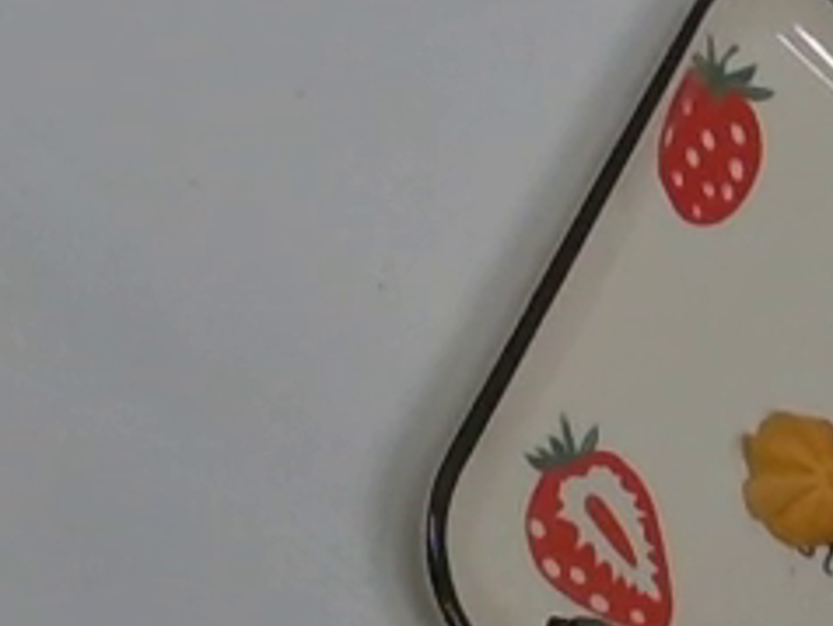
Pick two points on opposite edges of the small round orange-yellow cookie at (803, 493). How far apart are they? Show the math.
Physical size: about 4.1 cm
Edges: (803, 417), (803, 547)
Apparent size = 547 - 417 = 130 px
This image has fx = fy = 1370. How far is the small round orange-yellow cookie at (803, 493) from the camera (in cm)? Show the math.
Distance = focal length * physical size / apparent size = 1370 * 4.1 / 130 = 43.2 cm
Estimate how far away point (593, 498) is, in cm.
40.2
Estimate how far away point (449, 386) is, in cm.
39.4
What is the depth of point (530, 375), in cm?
40.0
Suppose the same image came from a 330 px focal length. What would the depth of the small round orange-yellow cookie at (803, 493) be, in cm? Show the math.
Distance = focal length * physical size / apparent size = 330 * 4.1 / 130 = 10.4 cm
